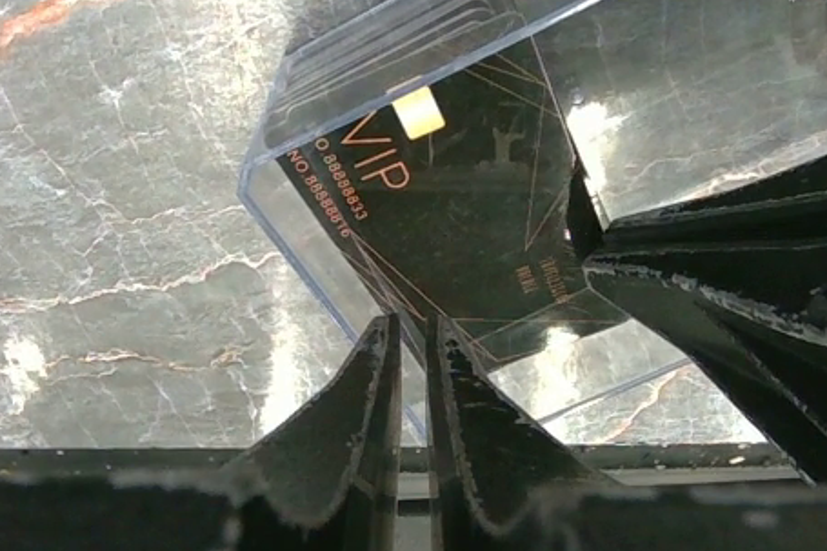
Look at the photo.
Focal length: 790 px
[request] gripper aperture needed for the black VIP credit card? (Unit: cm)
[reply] 5.6 centimeters
